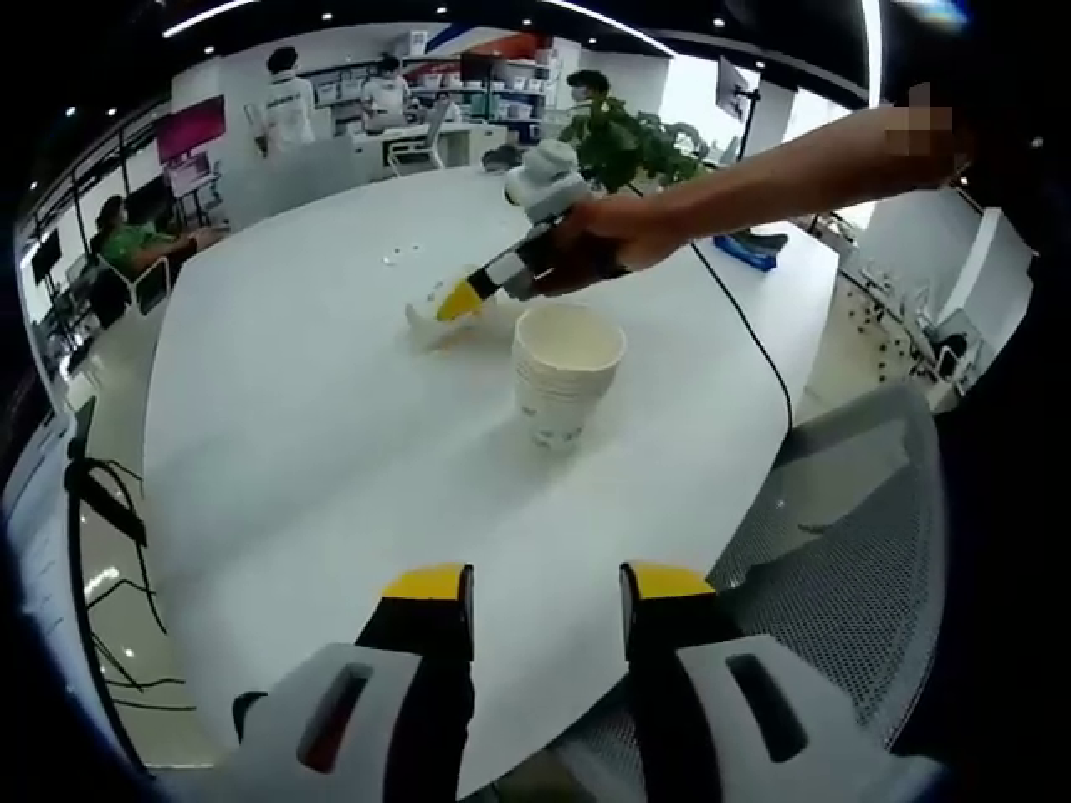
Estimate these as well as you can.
> Wider than 4 cm? I mean the cup at (566, 347). (Y/N)
Y
> Okay, and how long is the cup at (566, 347)? [centimetres] Leave out the unit.
9.6
